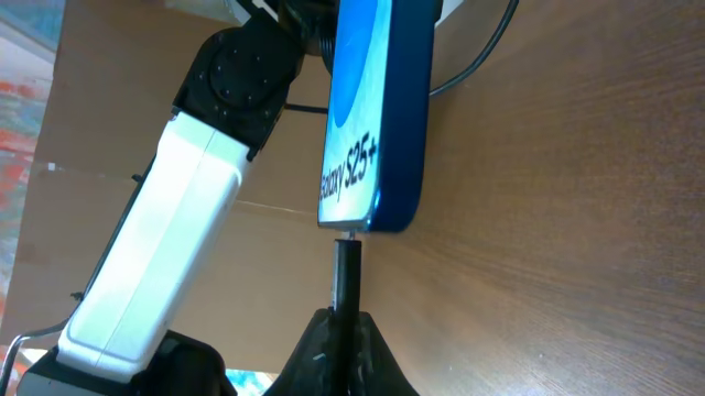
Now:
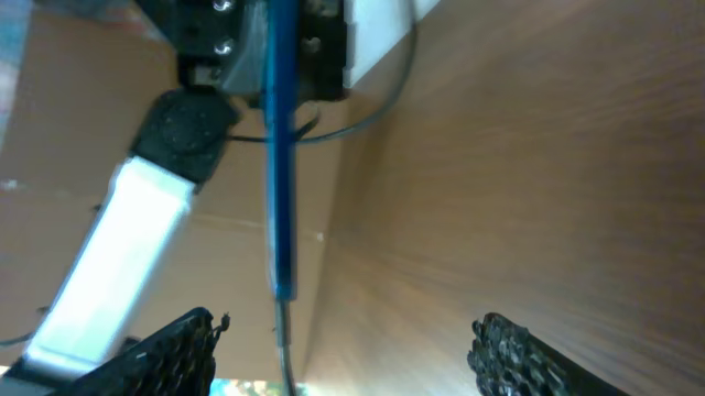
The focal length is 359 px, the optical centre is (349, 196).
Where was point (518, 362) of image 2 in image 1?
on the gripper
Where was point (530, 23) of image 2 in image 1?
out of view
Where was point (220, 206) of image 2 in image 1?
[258, 191]
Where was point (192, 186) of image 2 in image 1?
[246, 150]
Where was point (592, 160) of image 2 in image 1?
out of view
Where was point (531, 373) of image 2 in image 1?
on the gripper
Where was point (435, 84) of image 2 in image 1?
[514, 44]
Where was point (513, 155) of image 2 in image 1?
[651, 116]
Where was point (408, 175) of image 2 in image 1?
[476, 154]
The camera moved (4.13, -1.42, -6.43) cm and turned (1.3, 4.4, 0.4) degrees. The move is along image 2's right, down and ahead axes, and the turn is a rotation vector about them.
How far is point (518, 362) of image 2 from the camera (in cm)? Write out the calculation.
In image 1: it moves with the camera, so can't triangulate
Depth by eye: about 7.6 cm
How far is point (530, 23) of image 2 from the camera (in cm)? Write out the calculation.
In image 1: out of view, so can't triangulate
Depth by eye: about 34.6 cm
